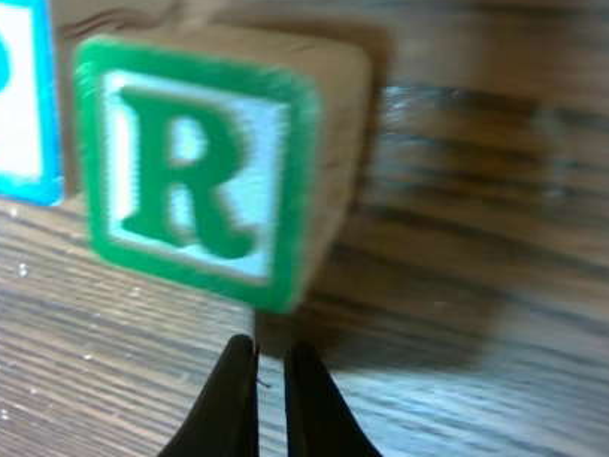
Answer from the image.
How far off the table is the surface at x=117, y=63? Approx. 3.0 centimetres.
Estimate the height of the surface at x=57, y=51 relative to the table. Approx. 2.9 centimetres.
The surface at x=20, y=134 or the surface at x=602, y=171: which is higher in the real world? The surface at x=20, y=134.
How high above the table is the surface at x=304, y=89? Approx. 2.9 centimetres.
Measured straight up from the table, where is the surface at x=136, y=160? Approx. 3.0 centimetres.
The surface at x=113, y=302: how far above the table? Approx. 0.0 centimetres.
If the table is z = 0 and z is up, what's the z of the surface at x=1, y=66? Approx. 3.0 centimetres.
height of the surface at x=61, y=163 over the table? Approx. 3.0 centimetres.
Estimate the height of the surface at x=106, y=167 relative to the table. Approx. 3.0 centimetres.
